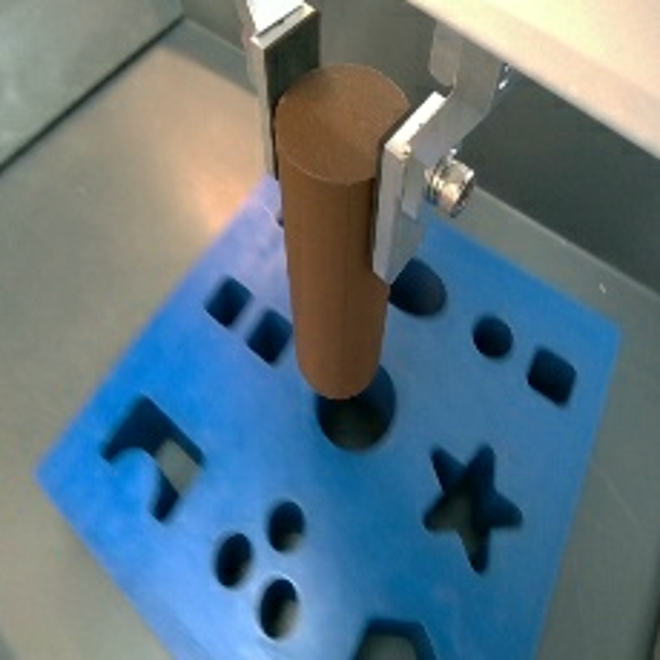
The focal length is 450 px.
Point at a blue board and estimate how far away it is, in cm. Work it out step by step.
Pixel: (242, 512)
Endpoints: (105, 384), (573, 512)
Span in the image = √((573 − 105)² + (512 − 384)²) = 485 px
Real span ≈ 24.2 cm
Distance from the camera = focal length × real span / span in the image = 450 × 24.2 / 485 = 22.5 cm
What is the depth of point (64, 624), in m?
0.24
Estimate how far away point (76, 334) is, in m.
0.32
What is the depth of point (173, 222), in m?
0.36
